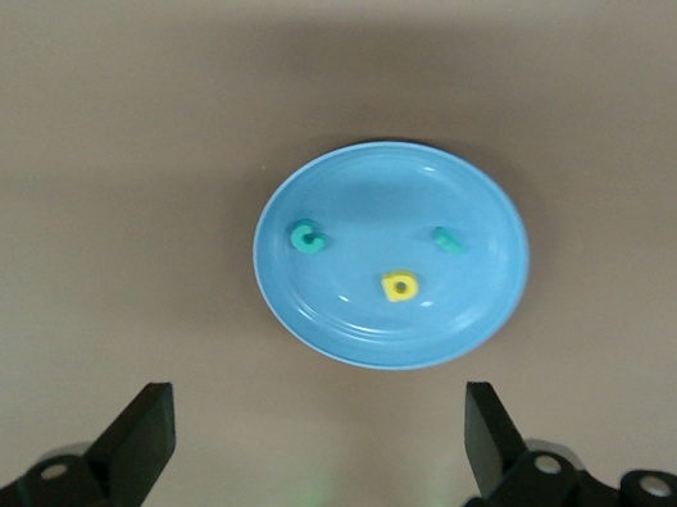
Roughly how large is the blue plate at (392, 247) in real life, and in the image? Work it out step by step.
True size ≈ 19.5 cm
Opposite edges: (254, 255), (527, 255)
Size in pixels = 527 − 254 = 273 px
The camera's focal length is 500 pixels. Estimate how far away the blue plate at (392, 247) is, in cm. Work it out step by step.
Depth = focal length × true size / size in pixels = 500 × 19.5 / 273 = 35.7 cm
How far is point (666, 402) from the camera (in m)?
0.436
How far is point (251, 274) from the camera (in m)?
0.404
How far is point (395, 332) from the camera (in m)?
0.408
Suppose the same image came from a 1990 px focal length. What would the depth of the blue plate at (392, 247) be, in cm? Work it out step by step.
Depth = focal length × true size / size in pixels = 1990 × 19.5 / 273 = 142.1 cm
